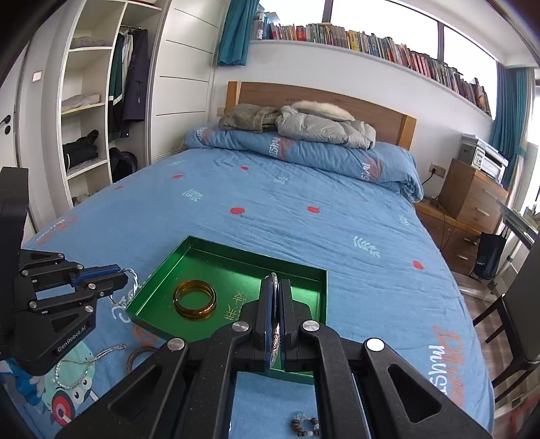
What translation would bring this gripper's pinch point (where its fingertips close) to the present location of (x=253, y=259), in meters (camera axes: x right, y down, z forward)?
(-0.045, 0.021, 0.284)

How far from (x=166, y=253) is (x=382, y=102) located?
1.711 m

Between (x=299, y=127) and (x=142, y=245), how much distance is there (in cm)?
100.3

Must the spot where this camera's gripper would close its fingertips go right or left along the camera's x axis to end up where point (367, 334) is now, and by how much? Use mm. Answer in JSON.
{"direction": "right", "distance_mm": 161}

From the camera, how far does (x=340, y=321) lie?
0.332m

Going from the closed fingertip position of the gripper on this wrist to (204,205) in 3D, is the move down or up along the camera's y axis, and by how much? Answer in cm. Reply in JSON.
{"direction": "up", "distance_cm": 11.3}

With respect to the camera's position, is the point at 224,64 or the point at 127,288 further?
the point at 224,64

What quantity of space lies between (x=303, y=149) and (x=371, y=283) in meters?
0.898

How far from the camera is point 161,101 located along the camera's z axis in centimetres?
110.7

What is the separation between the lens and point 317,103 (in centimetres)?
114.6

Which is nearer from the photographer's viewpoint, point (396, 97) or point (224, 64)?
point (396, 97)

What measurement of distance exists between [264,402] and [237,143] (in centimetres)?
126.3

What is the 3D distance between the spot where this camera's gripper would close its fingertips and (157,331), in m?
0.230

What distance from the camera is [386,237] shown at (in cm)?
61.7

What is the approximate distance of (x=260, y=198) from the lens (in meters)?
0.699

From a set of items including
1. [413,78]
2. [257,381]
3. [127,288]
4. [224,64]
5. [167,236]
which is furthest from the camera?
[224,64]

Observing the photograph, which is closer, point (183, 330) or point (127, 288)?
point (183, 330)

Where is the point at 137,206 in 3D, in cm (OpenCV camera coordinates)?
(-43.3, -7.4, 54.7)

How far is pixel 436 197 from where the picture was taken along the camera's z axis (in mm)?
1431

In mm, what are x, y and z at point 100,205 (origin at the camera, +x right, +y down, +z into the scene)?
(-610, -87, 532)

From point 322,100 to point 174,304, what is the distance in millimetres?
1608

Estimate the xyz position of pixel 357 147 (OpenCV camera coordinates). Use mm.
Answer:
(491, -495, 1109)

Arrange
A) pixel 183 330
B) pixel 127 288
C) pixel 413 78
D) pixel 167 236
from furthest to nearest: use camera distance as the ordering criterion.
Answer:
pixel 413 78
pixel 167 236
pixel 127 288
pixel 183 330

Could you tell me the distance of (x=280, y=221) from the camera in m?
0.590

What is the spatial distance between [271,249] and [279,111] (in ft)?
3.501

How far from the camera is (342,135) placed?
104.4 centimetres

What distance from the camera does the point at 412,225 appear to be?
757 mm
